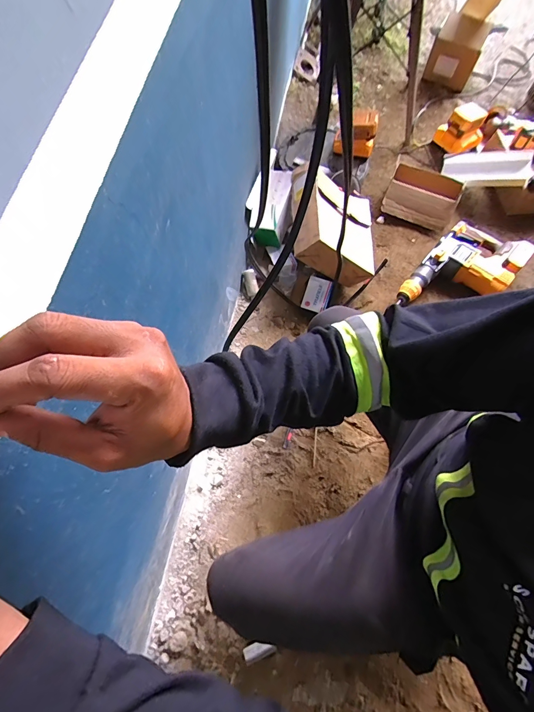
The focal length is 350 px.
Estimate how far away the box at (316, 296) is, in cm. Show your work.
Edges: (322, 278), (311, 311)
Actual span ≈ 10.5 cm
Span in the image = √((322 - 311)² + (311 - 278)²) = 35 px
Depth = focal length · actual span / span in the image = 350 · 10.5 / 35 = 105.0 cm
